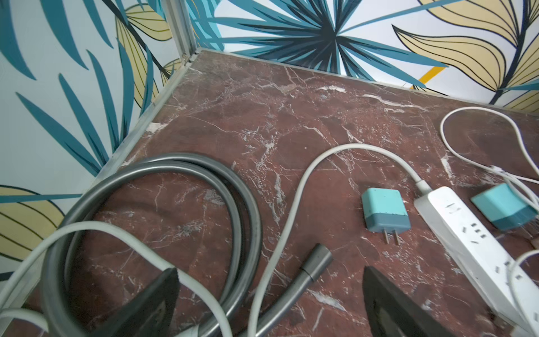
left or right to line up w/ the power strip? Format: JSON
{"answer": "right"}
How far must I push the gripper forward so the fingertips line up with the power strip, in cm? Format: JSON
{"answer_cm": 8.3}
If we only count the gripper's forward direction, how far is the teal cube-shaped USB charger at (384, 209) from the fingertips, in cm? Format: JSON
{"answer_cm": 11.4}
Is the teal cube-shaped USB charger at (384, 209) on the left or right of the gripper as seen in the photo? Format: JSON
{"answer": "right"}
